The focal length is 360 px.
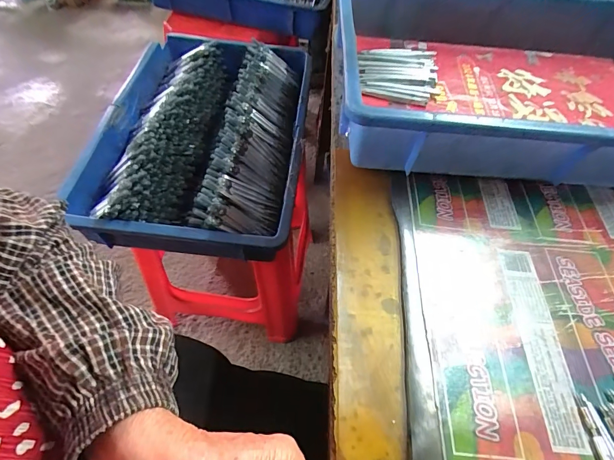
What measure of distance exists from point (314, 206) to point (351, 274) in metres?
0.808

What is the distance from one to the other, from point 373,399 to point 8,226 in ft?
0.900

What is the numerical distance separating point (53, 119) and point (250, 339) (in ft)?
3.685

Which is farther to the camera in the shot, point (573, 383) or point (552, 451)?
point (573, 383)

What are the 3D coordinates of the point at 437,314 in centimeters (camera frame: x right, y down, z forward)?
(10.1, 6.5, 27.6)

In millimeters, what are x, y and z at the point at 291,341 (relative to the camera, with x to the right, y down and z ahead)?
(-40, 285, 911)

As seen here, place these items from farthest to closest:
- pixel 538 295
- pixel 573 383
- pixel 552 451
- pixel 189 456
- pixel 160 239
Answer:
pixel 160 239 > pixel 538 295 > pixel 573 383 > pixel 552 451 > pixel 189 456

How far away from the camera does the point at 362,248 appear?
0.309 metres

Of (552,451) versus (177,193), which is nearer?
(552,451)

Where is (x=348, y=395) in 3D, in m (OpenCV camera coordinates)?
(0.028, 0.112, 0.242)

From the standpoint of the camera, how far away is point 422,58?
1.513 ft

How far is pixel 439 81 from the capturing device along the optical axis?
1.461 ft

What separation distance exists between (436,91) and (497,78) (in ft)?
0.312

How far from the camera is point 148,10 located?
1800 mm

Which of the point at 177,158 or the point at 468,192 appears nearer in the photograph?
the point at 468,192

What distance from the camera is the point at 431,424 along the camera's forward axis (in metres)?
0.232

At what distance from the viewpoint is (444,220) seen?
1.097 feet

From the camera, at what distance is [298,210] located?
0.980 m

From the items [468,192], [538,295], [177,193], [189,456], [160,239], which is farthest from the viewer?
[177,193]

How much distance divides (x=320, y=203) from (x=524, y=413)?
880 millimetres

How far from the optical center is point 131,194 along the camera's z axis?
1.402 ft

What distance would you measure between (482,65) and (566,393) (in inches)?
15.83

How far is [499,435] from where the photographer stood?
9.18 inches
